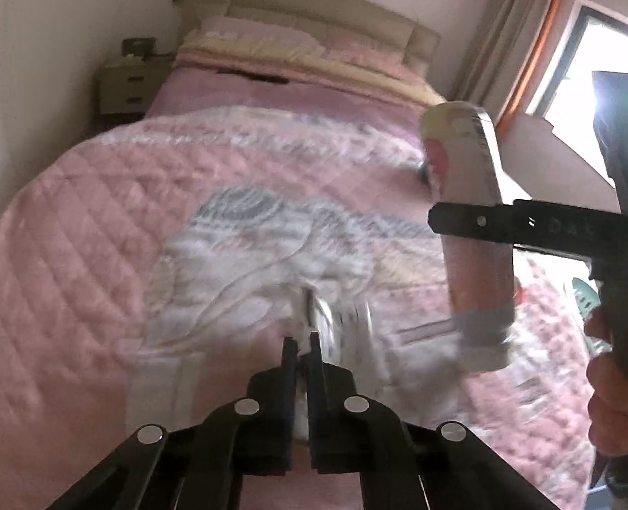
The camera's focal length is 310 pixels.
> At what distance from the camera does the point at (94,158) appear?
Approx. 0.207 meters
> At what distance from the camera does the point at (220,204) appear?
Approx. 0.220 meters
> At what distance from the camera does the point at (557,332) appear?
Approx. 0.240 meters
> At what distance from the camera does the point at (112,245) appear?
Approx. 0.165 meters
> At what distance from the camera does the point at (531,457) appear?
Approx. 0.140 meters
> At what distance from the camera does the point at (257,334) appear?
Approx. 0.159 meters
